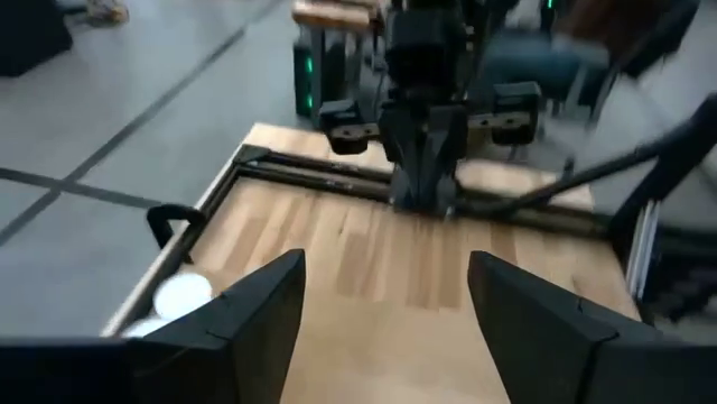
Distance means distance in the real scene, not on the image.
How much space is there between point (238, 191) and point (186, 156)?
5.516 ft

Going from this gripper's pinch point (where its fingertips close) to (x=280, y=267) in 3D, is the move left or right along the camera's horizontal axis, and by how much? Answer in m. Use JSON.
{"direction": "left", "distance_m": 0.030}

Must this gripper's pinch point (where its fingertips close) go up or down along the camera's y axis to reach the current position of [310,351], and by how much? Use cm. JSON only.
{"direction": "down", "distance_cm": 17.7}

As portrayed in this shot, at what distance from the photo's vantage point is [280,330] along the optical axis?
8.0 cm

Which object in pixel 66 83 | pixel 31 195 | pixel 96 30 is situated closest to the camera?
pixel 31 195

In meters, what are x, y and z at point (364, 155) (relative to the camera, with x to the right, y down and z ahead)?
(0.009, -0.108, 0.791)

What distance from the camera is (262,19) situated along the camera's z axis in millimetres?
3741

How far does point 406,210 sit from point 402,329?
24.9 centimetres

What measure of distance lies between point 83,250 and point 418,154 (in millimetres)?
1860

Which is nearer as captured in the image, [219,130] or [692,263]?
[692,263]

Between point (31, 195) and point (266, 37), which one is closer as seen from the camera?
point (31, 195)

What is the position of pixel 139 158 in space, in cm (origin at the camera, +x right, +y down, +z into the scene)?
(-129.7, -27.0, 210.9)

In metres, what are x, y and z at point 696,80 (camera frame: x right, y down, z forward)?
(2.867, -1.064, 3.068)

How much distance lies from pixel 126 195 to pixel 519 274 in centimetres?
221.4

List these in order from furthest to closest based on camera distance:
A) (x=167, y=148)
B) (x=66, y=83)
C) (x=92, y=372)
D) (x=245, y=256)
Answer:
(x=66, y=83) > (x=167, y=148) > (x=245, y=256) > (x=92, y=372)

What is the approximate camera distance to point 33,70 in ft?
8.922

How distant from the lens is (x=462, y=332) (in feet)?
1.685

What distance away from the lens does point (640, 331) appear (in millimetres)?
60

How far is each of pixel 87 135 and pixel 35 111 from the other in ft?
1.614

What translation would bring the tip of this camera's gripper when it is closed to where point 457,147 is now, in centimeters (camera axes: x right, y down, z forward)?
(7.6, -7.0, 21.2)

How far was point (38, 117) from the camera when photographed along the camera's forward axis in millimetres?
2324

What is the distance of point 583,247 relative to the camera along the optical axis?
0.657 meters

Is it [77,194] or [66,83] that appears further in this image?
[66,83]

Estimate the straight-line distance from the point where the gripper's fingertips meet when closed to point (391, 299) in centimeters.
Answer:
46.8

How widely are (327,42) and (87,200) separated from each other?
146.3cm

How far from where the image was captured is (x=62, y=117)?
2.344 metres

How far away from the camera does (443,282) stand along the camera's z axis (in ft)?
1.932
